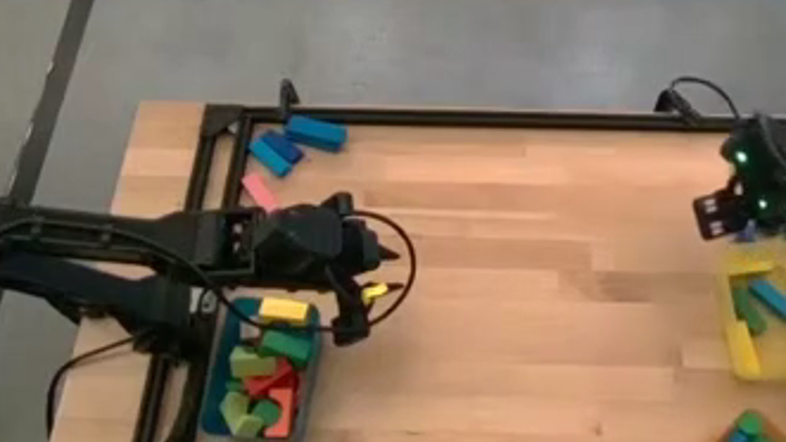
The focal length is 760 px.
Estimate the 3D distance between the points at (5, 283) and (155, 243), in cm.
17.7
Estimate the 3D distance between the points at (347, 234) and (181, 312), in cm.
25.3
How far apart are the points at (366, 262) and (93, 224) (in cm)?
27.1
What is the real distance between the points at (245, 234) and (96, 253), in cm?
14.0
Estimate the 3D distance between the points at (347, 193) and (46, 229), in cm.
31.8
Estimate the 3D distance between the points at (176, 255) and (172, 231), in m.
0.027
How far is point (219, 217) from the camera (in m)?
0.789
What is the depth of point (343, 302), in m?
0.886
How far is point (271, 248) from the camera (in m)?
0.774
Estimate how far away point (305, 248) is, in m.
0.760
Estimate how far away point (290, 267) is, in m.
0.785
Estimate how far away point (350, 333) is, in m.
0.858
